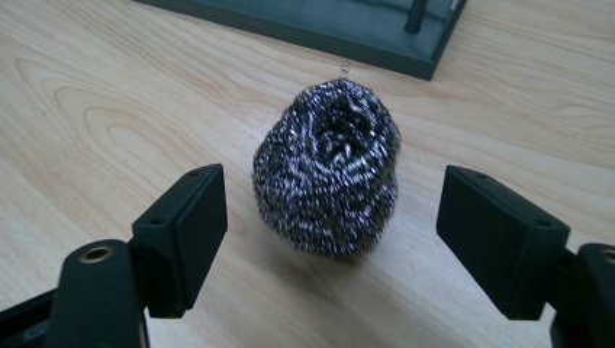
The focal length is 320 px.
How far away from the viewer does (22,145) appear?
172 mm

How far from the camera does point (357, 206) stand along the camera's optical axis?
0.341 ft

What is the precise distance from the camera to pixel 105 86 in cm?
19.1

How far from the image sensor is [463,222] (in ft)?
0.291

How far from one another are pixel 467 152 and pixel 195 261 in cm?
14.1

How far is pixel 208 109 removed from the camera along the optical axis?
0.179 metres

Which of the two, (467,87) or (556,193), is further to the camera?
(467,87)

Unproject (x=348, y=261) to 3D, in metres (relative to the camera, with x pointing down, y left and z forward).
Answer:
(0.038, -0.018, 0.136)

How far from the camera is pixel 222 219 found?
0.097 m

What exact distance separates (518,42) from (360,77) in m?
0.106

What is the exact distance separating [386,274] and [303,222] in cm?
5.0

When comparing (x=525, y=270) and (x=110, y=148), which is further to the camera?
(x=110, y=148)

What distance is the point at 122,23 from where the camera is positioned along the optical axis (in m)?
0.220

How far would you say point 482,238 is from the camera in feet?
0.266

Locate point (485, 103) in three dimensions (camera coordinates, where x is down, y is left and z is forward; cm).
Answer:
(-3.9, -9.9, 17.5)

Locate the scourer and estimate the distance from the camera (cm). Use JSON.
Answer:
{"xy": [328, 170], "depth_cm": 10.2}

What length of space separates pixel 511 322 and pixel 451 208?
0.218ft

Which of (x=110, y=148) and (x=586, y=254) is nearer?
(x=586, y=254)
